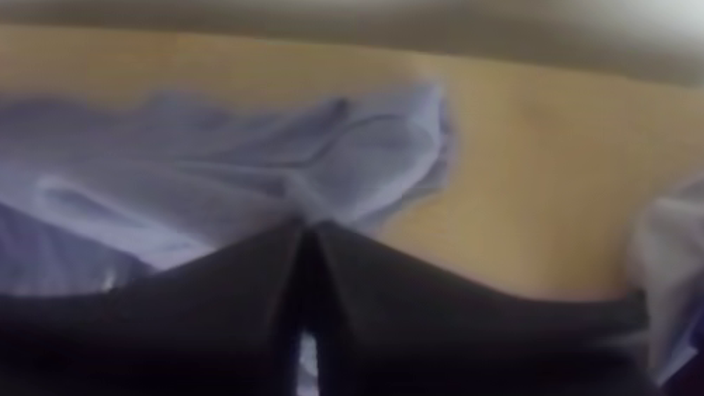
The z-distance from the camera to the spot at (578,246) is 25.5 centimeters.
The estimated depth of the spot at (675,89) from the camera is 28.2 centimeters.
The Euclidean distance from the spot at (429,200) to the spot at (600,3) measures 27.7 centimeters.
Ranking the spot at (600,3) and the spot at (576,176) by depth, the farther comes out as the spot at (600,3).
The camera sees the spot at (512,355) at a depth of 4.2 centimeters.
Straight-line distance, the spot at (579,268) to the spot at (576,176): 5.8 centimeters.
